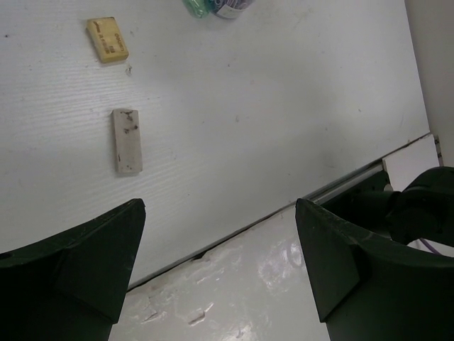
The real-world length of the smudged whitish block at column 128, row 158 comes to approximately 5.4 centimeters.
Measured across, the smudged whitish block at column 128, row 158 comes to 2.0 centimeters.
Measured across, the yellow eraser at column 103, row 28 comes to 2.4 centimeters.
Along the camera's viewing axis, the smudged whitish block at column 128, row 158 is 23.5 centimeters out.
